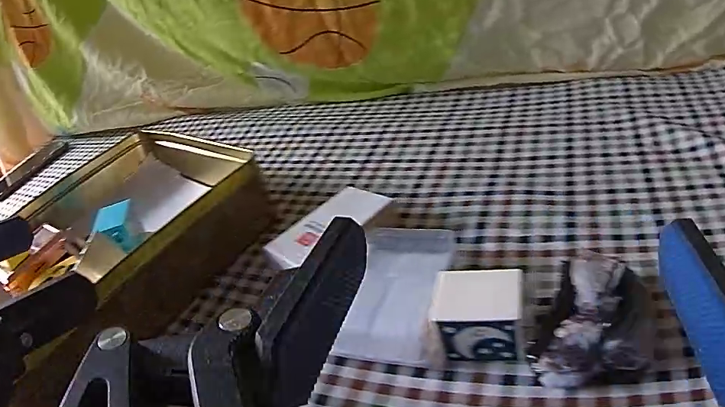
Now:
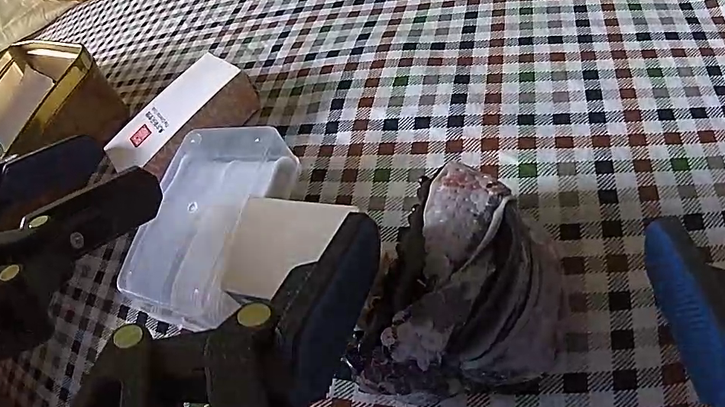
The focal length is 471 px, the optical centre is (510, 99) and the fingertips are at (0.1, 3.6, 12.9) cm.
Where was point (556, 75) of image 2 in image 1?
[634, 212]
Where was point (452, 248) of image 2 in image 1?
[595, 288]
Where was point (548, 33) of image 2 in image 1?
[626, 186]
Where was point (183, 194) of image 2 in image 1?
[372, 271]
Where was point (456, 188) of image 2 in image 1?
[590, 260]
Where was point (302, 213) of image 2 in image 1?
[485, 276]
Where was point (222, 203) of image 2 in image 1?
[407, 277]
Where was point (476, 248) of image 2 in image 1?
[609, 287]
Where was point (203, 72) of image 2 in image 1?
[358, 197]
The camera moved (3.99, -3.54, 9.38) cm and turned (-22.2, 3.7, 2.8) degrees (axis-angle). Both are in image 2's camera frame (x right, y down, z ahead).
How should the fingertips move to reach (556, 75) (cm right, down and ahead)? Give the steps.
In image 1: (634, 212)
Lens distortion: too large to triangulate
Depth ≈ 19.7 cm
Right of the camera = (x - centre x) * depth / focal length = (556 - 510) * 19.7 / 471 = 1.9 cm
Down from the camera = (y - centre y) * depth / focal length = (75 - 99) * 19.7 / 471 = -1.0 cm
From the fingertips = (right, down, depth) - fingertips = (1.9, -1.0, 19.7) - (0.1, 3.6, 12.9) = (1.8, -4.6, 6.8) cm
Would closing now pinch that exact spot? no
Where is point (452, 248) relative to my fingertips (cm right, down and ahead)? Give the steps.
In image 1: (595, 288)
Lens distortion: too large to triangulate
Depth ≈ 11.4 cm
Right of the camera ≈ -1.5 cm
Down from the camera ≈ 3.8 cm
From the fingertips = (right, down, depth) - fingertips = (-1.5, 3.8, 11.4) - (0.1, 3.6, 12.9) = (-1.6, 0.2, -1.5) cm
Would closing now pinch that exact spot? yes
